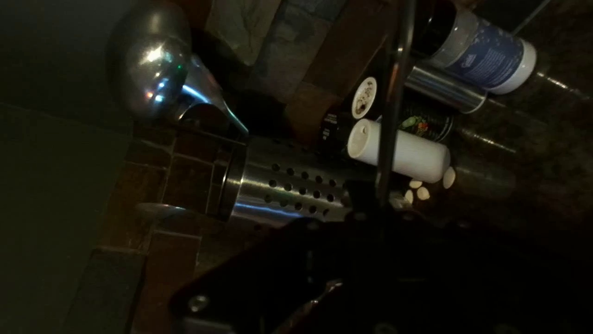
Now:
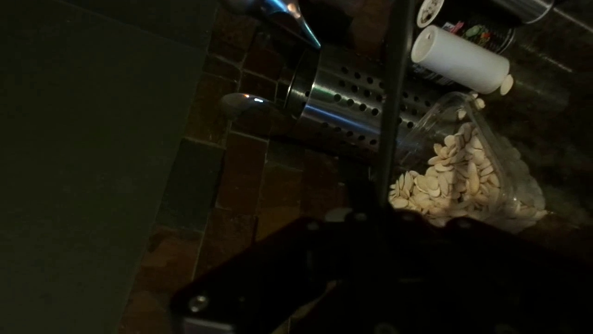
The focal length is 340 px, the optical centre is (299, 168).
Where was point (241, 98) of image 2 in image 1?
[160, 206]
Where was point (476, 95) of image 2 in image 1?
[420, 184]
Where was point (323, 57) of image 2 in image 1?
[251, 152]
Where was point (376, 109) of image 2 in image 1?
[314, 207]
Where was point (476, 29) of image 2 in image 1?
[412, 120]
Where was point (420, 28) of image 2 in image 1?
[355, 119]
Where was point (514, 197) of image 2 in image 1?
out of view
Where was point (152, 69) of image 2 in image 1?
[63, 164]
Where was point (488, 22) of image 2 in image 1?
[426, 111]
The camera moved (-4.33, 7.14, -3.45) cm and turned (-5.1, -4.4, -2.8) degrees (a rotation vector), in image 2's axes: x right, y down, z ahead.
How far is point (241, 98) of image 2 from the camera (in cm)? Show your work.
In image 1: (160, 206)
Lens distortion: small
With the camera's turn undone = (160, 206) rotated by (5.1, 4.4, 2.8) degrees = (189, 169)
Disparity in y = 169 - 98 = 71 px
Pixels from centre = 169 - 168 = 1 px
Depth = (focal length · move down - pixels from centre · move ahead) / disparity = (340 · 7.14 - 1 · (-3.45)) / 71 = (2427.6 - (-3.45)) / 71 = 2431.05 / 71 = 34.2 cm
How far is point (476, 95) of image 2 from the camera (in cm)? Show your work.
In image 1: (420, 184)
Lens distortion: small
With the camera's turn undone = (420, 184) rotated by (5.1, 4.4, 2.8) degrees = (450, 160)
Disparity in y = 160 - 95 = 65 px
Pixels from centre = 160 - 168 = -8 px
Depth = (focal length · move down - pixels from centre · move ahead) / disparity = (340 · 7.14 - (-8) · (-3.45)) / 65 = (2427.6 - 27.6) / 65 = 2400 / 65 = 36.9 cm
